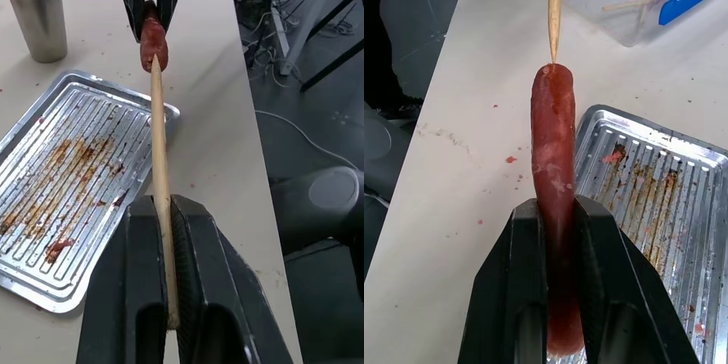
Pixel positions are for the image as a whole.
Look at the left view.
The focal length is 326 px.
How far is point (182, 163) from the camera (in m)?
0.279
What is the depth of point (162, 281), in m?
0.062
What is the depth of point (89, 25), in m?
0.420
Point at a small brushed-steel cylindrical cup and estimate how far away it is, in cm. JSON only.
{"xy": [39, 23], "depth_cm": 33.9}
